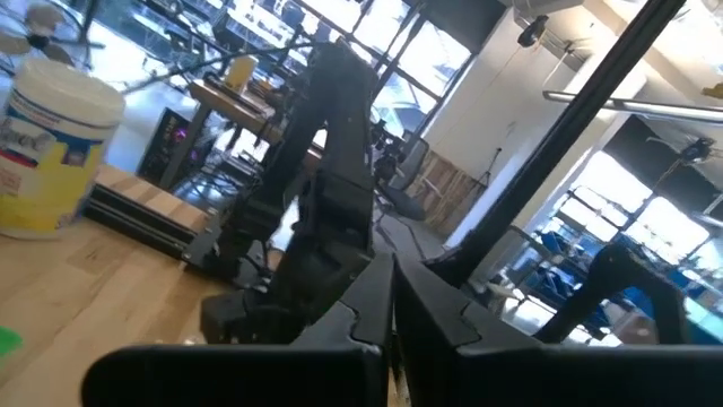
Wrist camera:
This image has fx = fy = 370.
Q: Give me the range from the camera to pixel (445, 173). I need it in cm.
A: About 478.3 cm from the camera.
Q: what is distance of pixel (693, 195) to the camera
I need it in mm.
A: Its depth is about 4501 mm.
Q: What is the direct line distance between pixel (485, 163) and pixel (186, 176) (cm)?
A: I get 372.7 cm.
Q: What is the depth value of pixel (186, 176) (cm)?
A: That's 213.3 cm.
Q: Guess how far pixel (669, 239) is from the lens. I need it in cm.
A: Looks like 458.4 cm.
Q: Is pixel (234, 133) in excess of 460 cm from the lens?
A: No.
